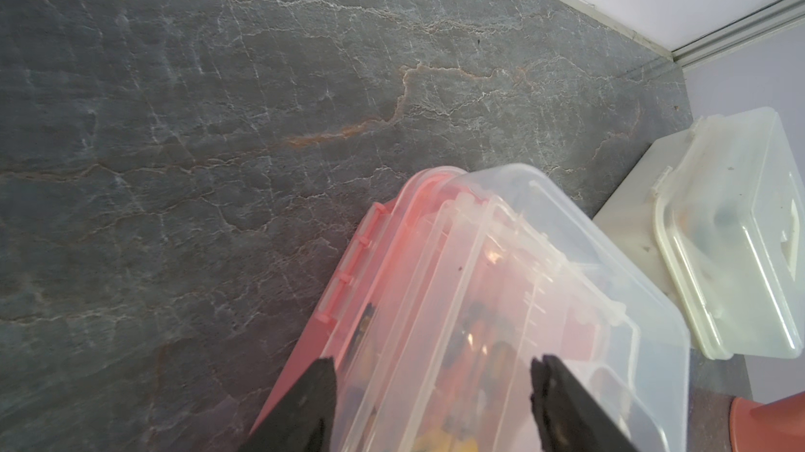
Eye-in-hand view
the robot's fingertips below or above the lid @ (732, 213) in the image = below
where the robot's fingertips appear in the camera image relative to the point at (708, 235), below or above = below
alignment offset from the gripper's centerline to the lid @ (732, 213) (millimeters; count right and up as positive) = [239, -42]
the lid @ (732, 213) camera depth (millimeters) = 256
